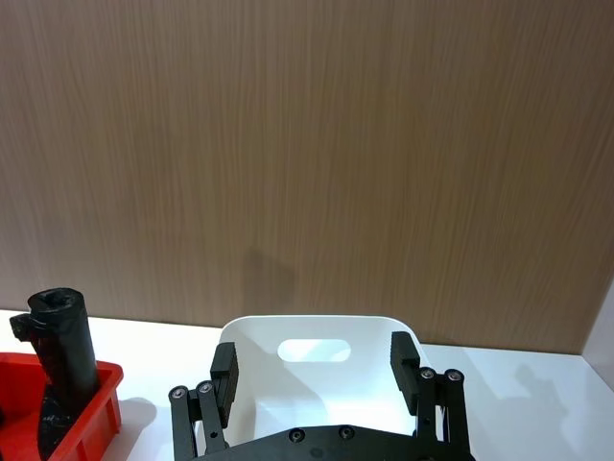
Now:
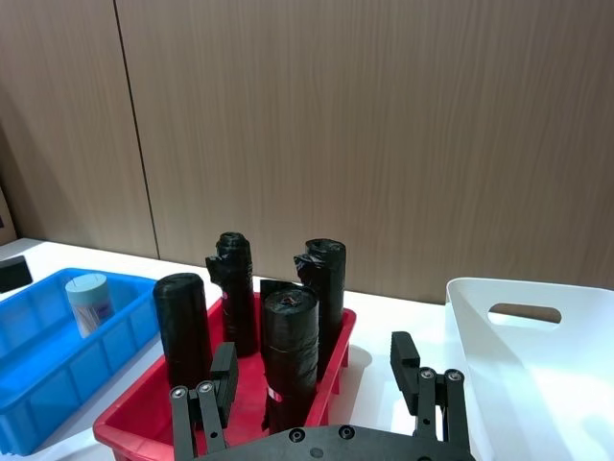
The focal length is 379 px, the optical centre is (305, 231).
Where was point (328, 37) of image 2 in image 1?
[86, 26]
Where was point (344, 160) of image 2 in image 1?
[130, 176]
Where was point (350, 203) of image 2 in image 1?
[144, 225]
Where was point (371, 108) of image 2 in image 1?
[152, 115]
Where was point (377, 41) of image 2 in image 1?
[147, 36]
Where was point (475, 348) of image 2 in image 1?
[267, 387]
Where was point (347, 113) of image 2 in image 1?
[125, 121]
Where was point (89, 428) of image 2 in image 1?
out of view
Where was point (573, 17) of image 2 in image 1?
[347, 29]
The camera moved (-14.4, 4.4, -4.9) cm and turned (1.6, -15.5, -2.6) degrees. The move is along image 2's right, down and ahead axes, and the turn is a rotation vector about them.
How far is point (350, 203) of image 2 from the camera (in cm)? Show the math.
Same point in image 1: (144, 225)
Lens distortion: small
Corrected for the turn = (144, 225) rotated by (-1.6, 15.5, 2.6) degrees = (255, 231)
Parallax in x = 255 - 350 = -95 px
Pixels from centre = 255 - 305 = -50 px
Depth = (focal length * move right - pixels from centre * move ahead) / parallax = (379 * (-14.4) - (-50) * (-4.9)) / (-95) = (-5457.6 - 245) / (-95) = -5702.6 / (-95) = 60.0 cm
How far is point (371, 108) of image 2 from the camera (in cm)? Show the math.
Same point in image 1: (152, 115)
Lens distortion: small
Corrected for the turn = (152, 115) rotated by (-1.6, 15.5, 2.6) degrees = (267, 130)
Parallax in x = 267 - 371 = -104 px
Pixels from centre = 267 - 305 = -38 px
Depth = (focal length * move right - pixels from centre * move ahead) / parallax = (379 * (-14.4) - (-38) * (-4.9)) / (-104) = (-5457.6 - 186.2) / (-104) = -5643.8 / (-104) = 54.3 cm
